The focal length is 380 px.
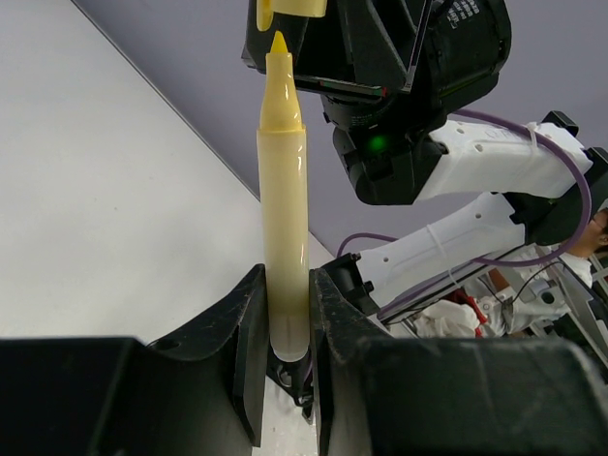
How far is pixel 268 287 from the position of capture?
12.4cm

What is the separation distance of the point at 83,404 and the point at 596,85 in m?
0.796

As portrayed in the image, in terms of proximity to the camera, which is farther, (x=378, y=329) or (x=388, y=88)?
(x=388, y=88)

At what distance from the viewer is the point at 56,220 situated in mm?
360

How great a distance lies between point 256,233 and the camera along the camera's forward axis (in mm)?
643

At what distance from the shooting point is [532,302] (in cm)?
87.1

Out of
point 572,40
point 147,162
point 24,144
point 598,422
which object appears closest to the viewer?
point 598,422

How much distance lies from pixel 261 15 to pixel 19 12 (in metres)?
0.573

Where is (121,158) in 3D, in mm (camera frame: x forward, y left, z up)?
(484, 234, 89)

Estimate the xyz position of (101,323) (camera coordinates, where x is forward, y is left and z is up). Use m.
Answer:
(0.335, 0.181, -0.086)

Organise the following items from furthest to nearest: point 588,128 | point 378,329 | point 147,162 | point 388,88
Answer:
point 588,128 > point 147,162 > point 388,88 > point 378,329

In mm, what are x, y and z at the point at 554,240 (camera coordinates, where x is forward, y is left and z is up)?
(429, -287, -14)

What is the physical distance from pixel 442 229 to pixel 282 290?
38.1 centimetres

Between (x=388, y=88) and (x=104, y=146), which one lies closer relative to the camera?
(x=388, y=88)

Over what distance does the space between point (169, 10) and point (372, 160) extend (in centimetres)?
56.8

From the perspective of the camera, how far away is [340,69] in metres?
0.164

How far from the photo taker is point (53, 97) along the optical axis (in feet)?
1.475

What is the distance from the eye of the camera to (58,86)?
468 mm

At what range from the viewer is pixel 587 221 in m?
0.400

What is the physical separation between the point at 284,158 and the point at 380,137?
19.1cm

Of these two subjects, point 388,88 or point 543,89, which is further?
point 543,89

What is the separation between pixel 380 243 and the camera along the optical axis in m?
0.799

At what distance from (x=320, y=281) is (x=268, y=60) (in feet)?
0.221
